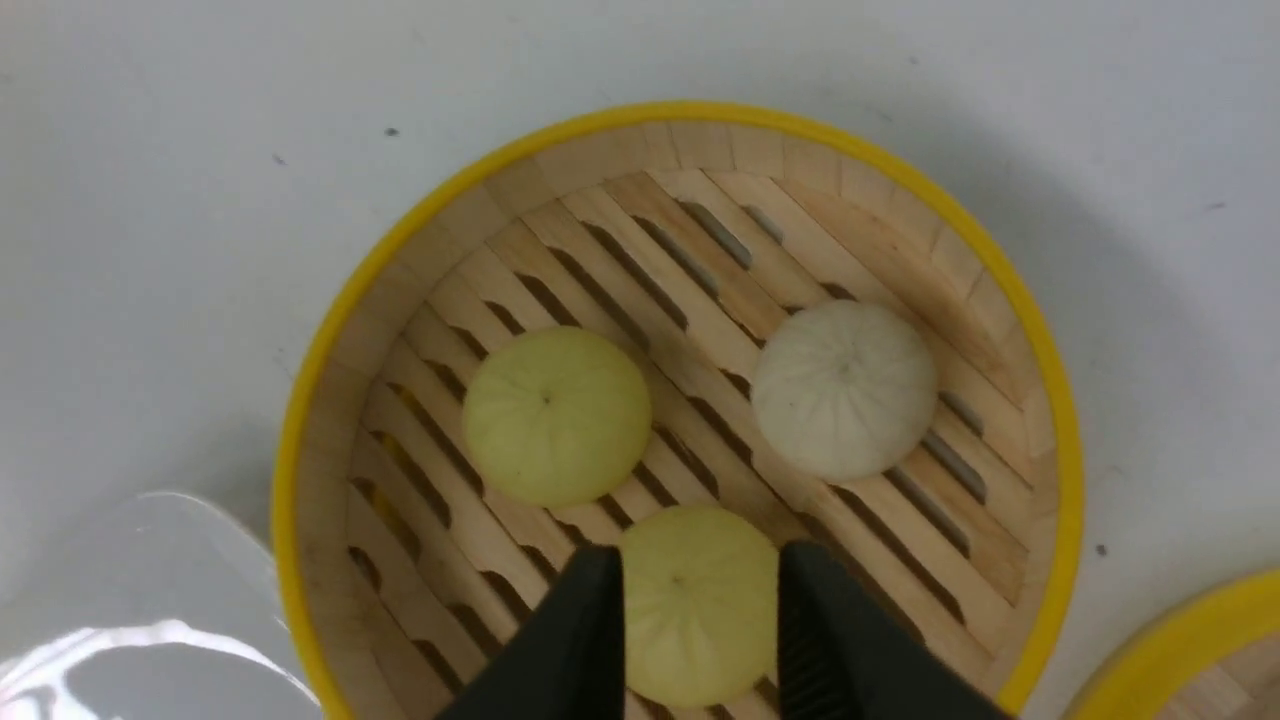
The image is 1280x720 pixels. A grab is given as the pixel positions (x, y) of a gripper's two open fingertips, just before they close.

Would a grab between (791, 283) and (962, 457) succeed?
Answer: Yes

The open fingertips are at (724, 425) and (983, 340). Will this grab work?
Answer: No

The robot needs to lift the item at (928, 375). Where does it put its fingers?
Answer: [[722, 371], [967, 425]]

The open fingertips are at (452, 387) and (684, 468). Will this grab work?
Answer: Yes

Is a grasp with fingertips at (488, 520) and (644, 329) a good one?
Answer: Yes

